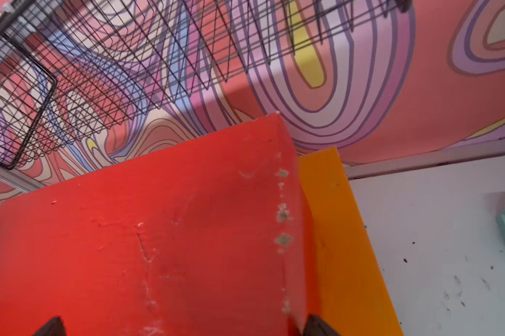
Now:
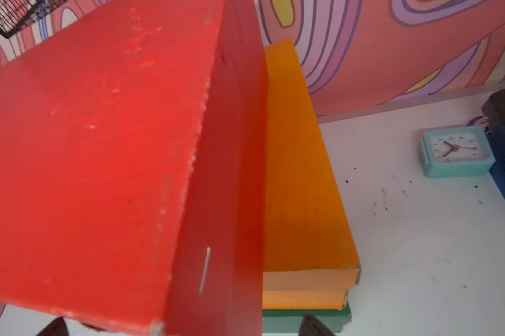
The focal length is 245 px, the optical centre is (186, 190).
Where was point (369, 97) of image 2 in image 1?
[421, 146]
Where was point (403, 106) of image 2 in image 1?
[468, 156]
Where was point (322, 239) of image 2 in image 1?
out of view
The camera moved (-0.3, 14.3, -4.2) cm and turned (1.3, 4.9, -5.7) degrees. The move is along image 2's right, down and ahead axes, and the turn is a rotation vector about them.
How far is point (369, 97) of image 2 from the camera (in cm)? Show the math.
Match in image 1: (421, 146)
Lens distortion: small, but non-square pixels can throw off triangulation
Depth ~ 45.9 cm
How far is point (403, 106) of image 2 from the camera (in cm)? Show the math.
Match in image 1: (468, 156)
Lens distortion: small, but non-square pixels can throw off triangulation
Depth ~ 44.4 cm
